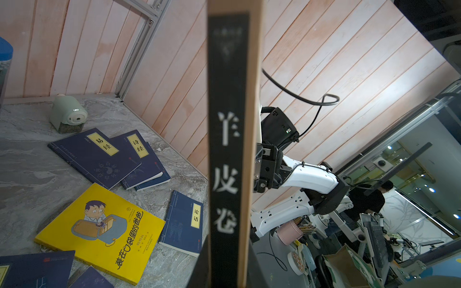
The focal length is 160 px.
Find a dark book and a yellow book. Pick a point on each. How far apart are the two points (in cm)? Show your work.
Dark book: pixel (104, 162), depth ≈ 47.1 cm
Yellow book: pixel (112, 241), depth ≈ 36.5 cm
Offset in the image plane ≈ 18.6 cm
Depth offset = 47.1 - 36.5 = 10.6 cm
Total distance = √(offset in the image plane² + depth offset²) = √(18.6² + 10.6²) = 21.4 cm
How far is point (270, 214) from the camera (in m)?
0.52
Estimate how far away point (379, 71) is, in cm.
61.2
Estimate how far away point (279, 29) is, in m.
0.62
